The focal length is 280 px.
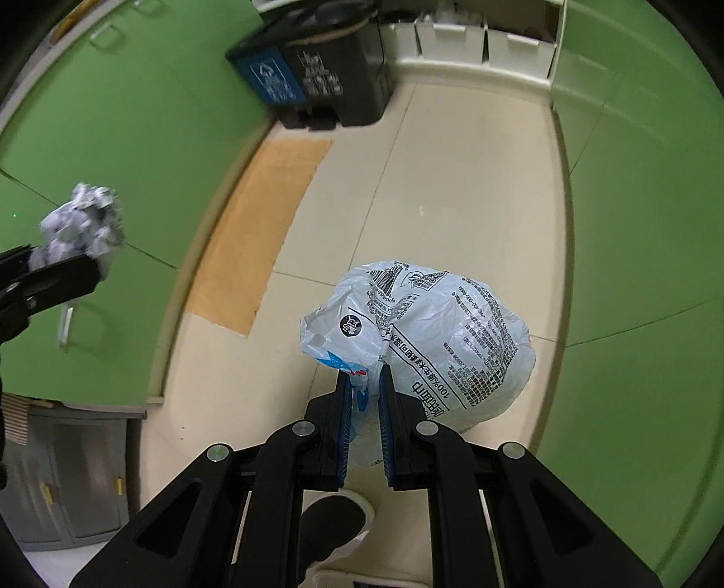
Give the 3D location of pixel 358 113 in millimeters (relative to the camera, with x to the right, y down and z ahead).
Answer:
(-19, -562, 665)

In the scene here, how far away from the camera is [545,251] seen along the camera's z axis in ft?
1.660

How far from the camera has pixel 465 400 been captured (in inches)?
4.78

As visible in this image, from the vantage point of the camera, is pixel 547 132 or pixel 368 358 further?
pixel 547 132

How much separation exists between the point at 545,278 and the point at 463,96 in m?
0.638

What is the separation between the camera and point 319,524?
43.1cm

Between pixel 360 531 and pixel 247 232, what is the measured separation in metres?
0.798

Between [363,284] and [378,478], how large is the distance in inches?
19.23

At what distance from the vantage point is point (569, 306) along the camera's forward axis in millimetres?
469

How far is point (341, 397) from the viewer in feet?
0.296

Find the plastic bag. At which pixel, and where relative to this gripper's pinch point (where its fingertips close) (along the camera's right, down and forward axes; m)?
(434, 334), offset (0.031, -0.024, -0.003)

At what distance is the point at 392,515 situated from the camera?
0.456 meters

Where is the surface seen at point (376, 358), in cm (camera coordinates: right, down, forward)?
(0.5, 2.4, 12.6)

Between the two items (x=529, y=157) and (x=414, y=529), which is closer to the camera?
(x=414, y=529)

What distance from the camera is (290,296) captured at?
2.036 ft

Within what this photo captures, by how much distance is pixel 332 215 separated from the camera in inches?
25.38

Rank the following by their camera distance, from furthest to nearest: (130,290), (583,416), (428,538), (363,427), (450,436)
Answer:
(130,290), (428,538), (583,416), (363,427), (450,436)

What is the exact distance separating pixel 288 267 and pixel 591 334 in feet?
2.073
